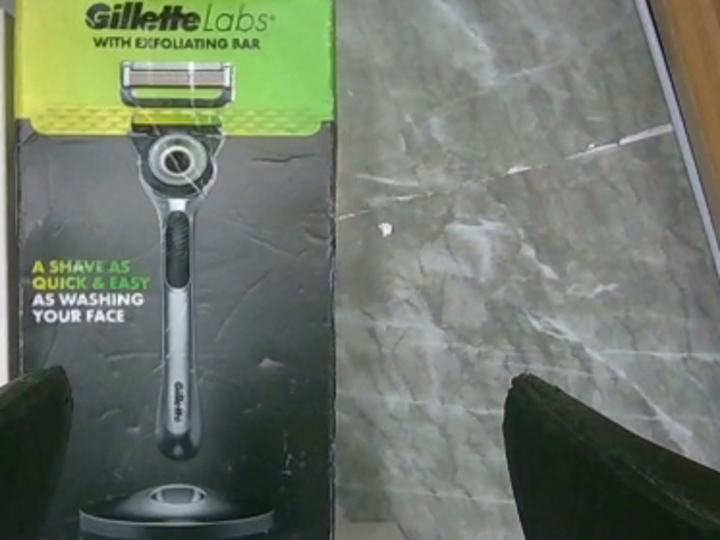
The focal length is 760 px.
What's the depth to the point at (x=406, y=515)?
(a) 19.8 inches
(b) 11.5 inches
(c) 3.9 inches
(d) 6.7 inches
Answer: (b) 11.5 inches
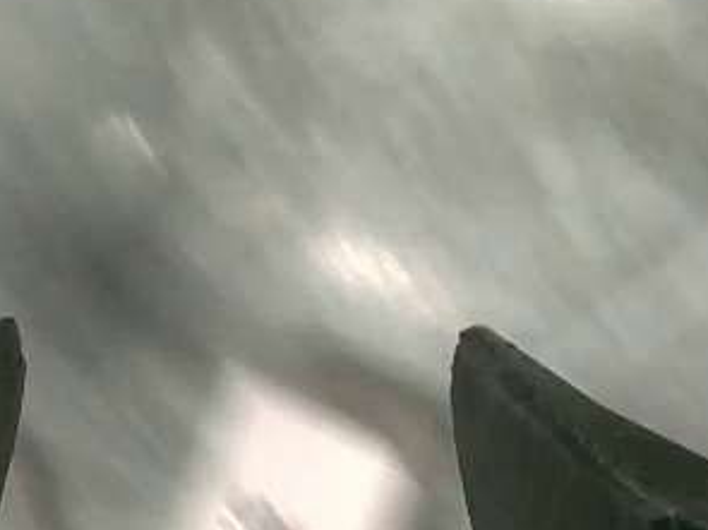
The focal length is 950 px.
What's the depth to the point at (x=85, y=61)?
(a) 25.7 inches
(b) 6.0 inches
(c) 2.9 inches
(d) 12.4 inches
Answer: (d) 12.4 inches
